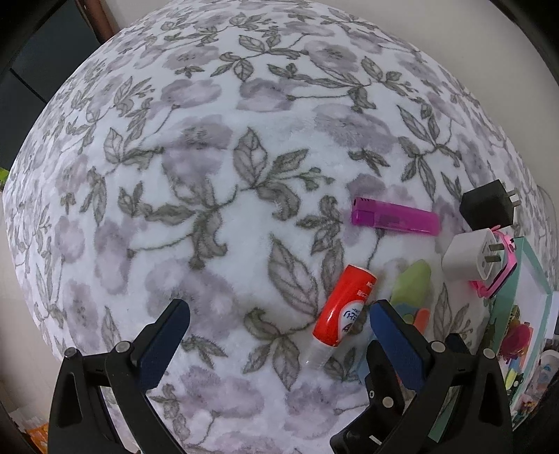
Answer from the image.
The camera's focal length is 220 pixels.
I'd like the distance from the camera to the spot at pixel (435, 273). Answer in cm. 14.8
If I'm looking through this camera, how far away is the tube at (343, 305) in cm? 12.2
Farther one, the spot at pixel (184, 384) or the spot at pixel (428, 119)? spot at pixel (428, 119)
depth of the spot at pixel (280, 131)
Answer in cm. 15.8
